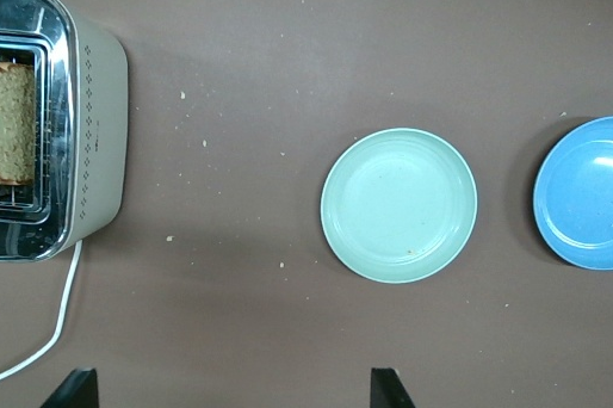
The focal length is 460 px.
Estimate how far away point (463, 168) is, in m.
0.579
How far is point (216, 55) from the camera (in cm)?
57.5
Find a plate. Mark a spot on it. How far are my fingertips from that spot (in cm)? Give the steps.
Where the fingertips would meet: at (236, 377), depth ≈ 16.4 cm
Plate: at (397, 209), depth ≈ 59.9 cm
Forward = object depth - fingertip depth = 59.9 - 16.4 = 43.5 cm
Right of the fingertips ≈ 18.2 cm
Down from the fingertips ≈ -5.4 cm
Straight-line distance = √(forward² + right² + down²) = √(43.5² + 18.2² + (-5.4)²) = 47.5 cm
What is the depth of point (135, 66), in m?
0.575
